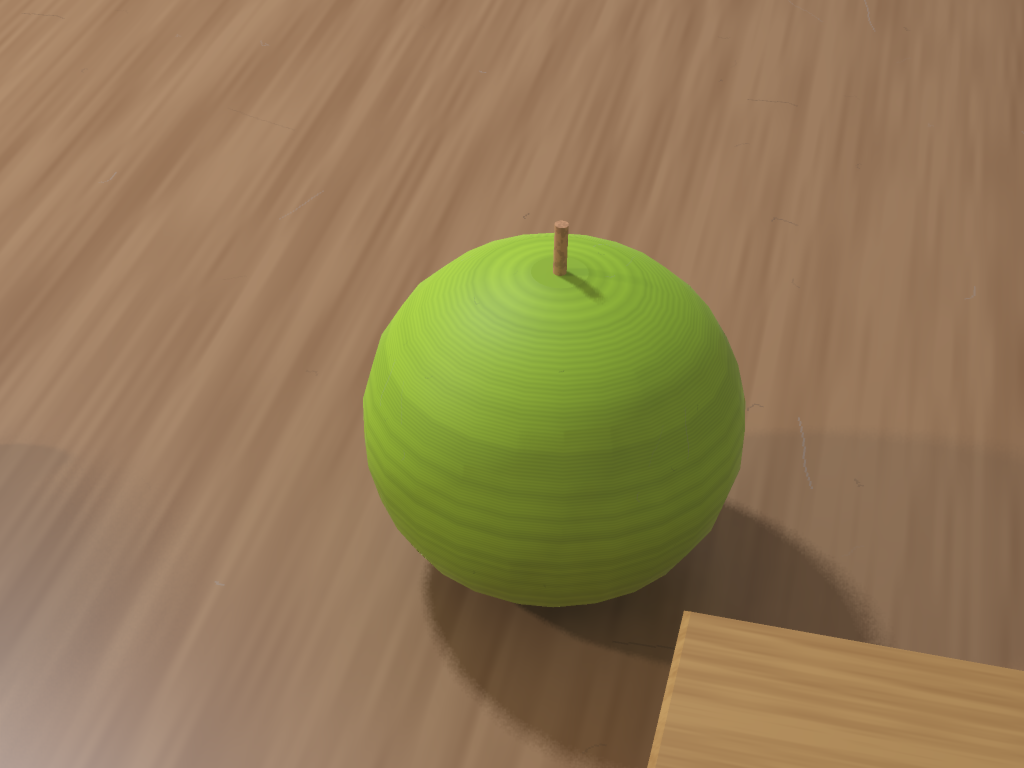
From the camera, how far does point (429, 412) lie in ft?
1.043

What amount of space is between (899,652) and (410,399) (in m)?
0.096

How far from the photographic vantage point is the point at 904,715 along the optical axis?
0.279 metres

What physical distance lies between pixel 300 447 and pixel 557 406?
0.322 ft

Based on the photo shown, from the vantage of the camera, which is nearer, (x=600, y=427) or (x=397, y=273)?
(x=600, y=427)

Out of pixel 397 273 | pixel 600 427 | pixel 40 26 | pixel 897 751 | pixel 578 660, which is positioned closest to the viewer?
pixel 897 751

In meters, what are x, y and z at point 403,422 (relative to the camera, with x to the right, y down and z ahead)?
(-0.019, 0.007, 0.322)

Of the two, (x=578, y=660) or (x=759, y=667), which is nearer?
(x=759, y=667)

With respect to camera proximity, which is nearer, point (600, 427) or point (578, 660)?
point (600, 427)

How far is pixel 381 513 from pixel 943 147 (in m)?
0.217

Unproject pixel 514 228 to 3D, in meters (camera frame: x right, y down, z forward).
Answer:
(0.001, -0.040, 0.465)

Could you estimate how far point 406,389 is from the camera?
1.058 feet

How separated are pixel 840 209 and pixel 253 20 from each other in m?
0.199

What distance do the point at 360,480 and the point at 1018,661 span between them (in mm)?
139

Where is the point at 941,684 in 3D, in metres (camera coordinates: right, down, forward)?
(0.068, 0.048, 0.285)

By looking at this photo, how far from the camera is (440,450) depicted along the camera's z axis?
0.317 meters

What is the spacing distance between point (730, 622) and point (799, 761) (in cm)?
3.1

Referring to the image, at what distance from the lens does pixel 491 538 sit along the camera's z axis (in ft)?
1.046

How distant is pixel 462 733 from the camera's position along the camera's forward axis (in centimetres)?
32.6

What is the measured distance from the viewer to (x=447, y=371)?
31.7cm

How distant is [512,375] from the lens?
312 millimetres

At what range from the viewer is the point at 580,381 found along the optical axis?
0.311 m

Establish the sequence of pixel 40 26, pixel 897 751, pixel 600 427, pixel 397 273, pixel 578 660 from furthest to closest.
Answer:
pixel 40 26 → pixel 397 273 → pixel 578 660 → pixel 600 427 → pixel 897 751
